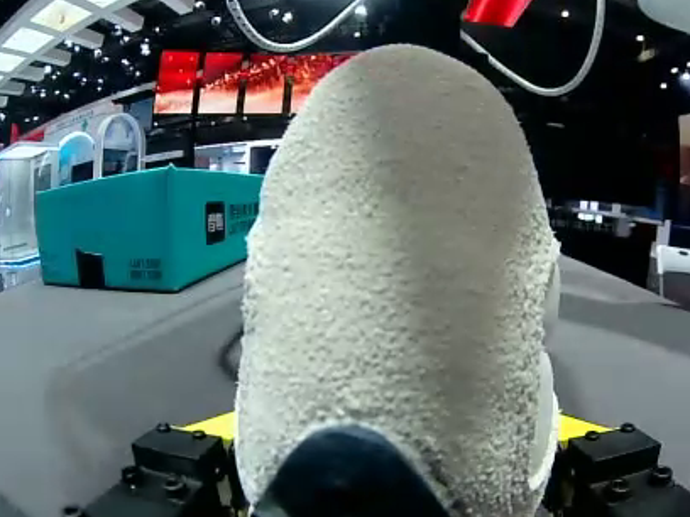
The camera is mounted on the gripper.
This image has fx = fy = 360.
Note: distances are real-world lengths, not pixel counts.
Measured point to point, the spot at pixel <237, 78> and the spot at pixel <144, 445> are 231.2 inches apart.
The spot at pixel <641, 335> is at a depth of 8.9 inches.
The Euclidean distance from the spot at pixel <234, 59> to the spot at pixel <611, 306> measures 234.2 inches.
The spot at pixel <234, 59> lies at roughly 191.4 inches from the camera.
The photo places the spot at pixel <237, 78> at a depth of 193.7 inches.
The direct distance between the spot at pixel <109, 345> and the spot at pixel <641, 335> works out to 17.5 inches.
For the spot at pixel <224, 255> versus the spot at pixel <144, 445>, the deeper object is the spot at pixel <224, 255>.
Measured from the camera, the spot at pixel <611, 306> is 12.2 inches away.
